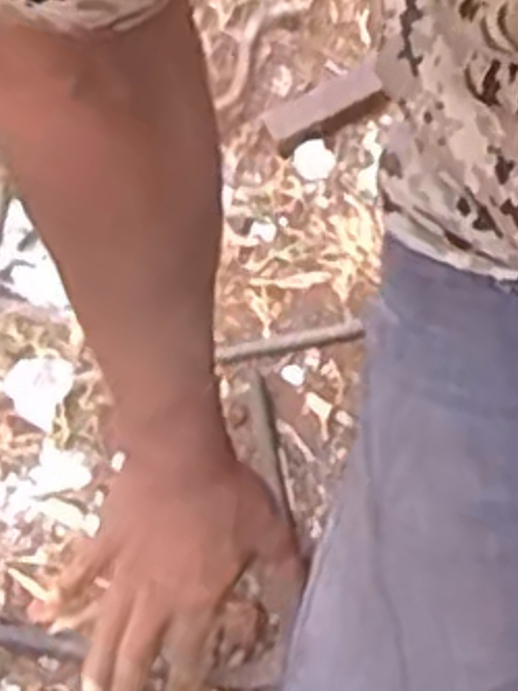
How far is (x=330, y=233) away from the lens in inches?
33.08

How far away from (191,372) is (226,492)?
0.07 meters

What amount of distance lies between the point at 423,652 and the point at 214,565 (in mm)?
159

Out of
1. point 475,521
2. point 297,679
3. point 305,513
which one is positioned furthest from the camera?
point 305,513

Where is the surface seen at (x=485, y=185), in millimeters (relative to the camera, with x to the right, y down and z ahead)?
(75, -52, 412)

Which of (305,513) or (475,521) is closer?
(475,521)

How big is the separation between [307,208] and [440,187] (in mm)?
393

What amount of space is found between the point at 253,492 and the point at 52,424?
0.800 feet

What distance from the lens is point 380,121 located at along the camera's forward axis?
34.69 inches

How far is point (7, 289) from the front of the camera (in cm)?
84.5

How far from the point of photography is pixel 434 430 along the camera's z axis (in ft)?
1.59

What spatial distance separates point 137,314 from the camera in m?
0.50

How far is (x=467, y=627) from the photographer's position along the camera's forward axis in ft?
1.53

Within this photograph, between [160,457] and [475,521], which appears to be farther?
[160,457]

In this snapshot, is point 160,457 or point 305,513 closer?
point 160,457

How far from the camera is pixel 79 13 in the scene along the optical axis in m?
0.38

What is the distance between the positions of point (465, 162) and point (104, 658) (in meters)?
0.36

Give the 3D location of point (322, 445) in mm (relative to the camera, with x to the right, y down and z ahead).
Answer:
(39, 62, 765)

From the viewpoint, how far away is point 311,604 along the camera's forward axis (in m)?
0.53

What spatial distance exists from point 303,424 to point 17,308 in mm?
217

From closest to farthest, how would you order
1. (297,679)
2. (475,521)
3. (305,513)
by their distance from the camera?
(475,521) < (297,679) < (305,513)

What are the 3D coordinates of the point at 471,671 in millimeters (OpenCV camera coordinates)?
(81, 124, 463)

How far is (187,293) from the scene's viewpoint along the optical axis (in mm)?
509
